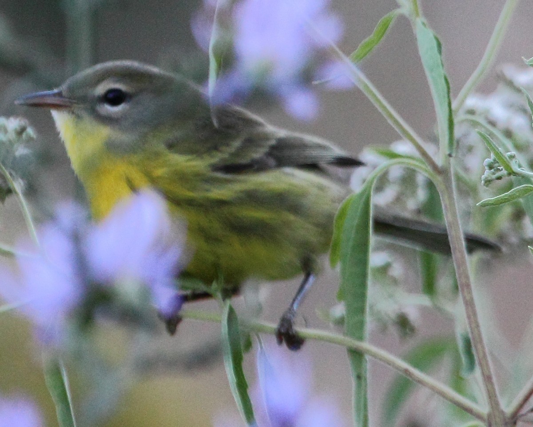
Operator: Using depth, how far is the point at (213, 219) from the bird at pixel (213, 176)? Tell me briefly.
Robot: Looks like 0.6 inches.
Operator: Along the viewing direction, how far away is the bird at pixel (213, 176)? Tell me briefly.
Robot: About 11.6 inches from the camera.
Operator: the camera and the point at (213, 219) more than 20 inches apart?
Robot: nope
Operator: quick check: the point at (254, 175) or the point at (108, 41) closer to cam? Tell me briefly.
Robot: the point at (254, 175)
